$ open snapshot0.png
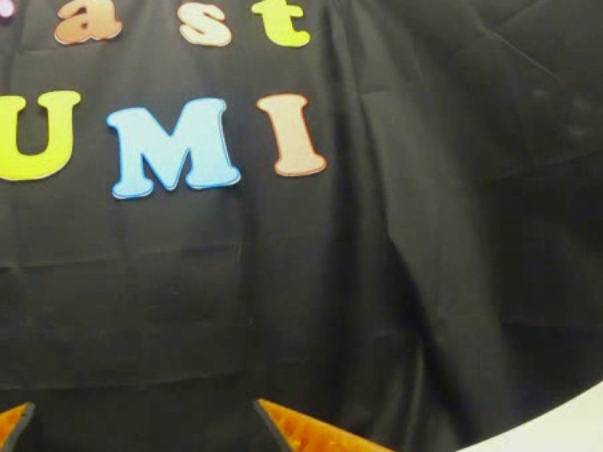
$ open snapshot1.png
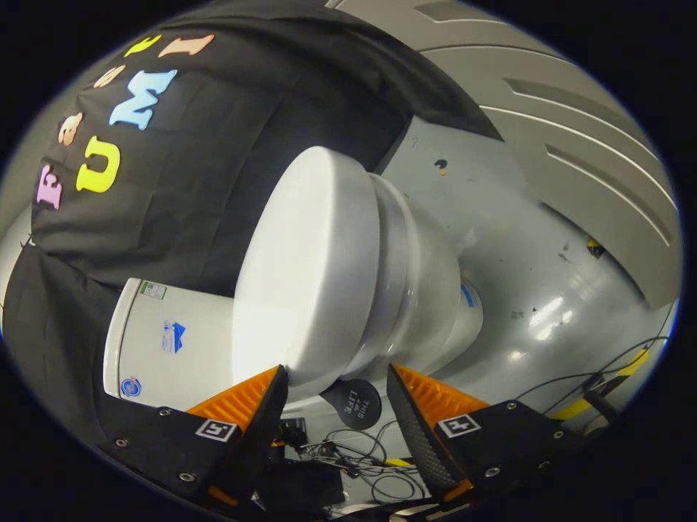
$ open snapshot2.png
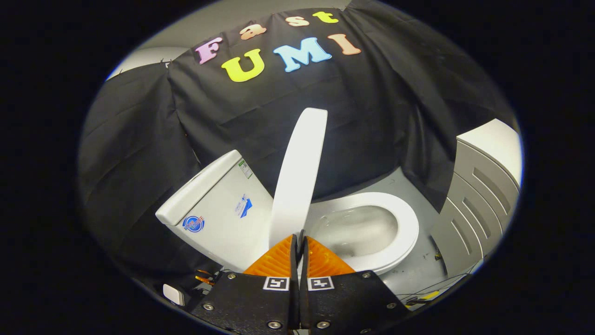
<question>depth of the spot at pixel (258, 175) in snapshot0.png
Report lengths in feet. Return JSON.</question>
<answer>{"answer_ft": 4.3}</answer>
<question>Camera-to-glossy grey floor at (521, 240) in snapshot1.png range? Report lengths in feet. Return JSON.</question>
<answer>{"answer_ft": 1.5}</answer>
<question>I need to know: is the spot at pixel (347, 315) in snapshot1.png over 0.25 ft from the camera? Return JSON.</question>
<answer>{"answer": true}</answer>
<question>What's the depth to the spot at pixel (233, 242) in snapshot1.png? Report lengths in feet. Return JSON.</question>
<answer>{"answer_ft": 3.1}</answer>
